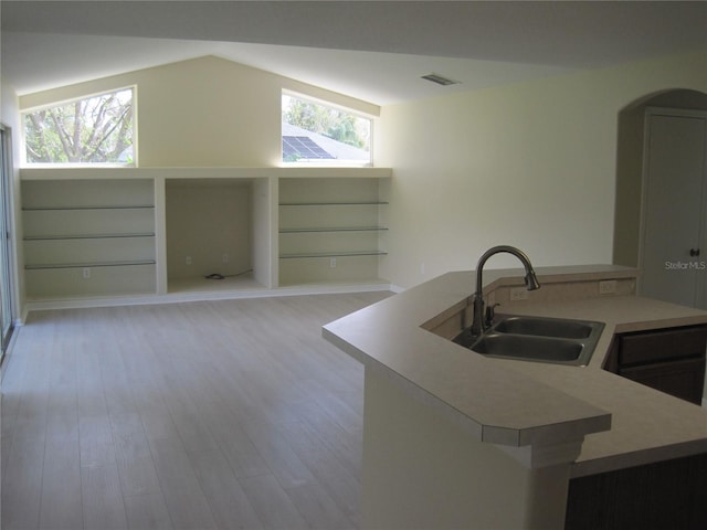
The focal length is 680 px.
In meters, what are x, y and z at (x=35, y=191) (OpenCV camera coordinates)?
(-3.63, -0.84, 7.75)

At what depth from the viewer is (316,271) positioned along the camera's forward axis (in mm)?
9180

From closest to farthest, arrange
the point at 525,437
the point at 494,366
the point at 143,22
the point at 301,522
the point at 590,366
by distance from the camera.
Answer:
the point at 525,437 < the point at 494,366 < the point at 590,366 < the point at 301,522 < the point at 143,22

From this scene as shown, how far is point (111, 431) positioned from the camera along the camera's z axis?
3.98 m

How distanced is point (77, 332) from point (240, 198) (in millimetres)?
3194

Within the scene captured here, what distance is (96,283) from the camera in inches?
320

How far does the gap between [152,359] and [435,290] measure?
326cm

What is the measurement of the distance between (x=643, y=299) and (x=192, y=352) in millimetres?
3692

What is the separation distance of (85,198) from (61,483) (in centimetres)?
533

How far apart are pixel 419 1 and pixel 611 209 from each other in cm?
260

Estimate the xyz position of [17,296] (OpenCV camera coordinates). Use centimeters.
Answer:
(-327, 31, 659)

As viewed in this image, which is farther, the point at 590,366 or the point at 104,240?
the point at 104,240

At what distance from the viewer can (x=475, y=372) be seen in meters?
1.71

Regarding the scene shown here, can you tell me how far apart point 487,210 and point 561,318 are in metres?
3.88

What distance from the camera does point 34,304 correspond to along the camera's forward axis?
293 inches

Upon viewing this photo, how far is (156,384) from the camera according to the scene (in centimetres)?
484

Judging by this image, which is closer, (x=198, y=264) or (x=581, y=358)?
(x=581, y=358)

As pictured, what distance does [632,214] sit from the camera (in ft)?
17.4

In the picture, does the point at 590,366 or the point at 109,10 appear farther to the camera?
the point at 109,10

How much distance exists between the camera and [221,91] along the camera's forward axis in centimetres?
835

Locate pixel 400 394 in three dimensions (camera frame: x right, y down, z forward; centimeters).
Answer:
(14, 38, 199)

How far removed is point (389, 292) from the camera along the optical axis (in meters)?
8.82

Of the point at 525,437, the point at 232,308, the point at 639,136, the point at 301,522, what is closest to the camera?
the point at 525,437
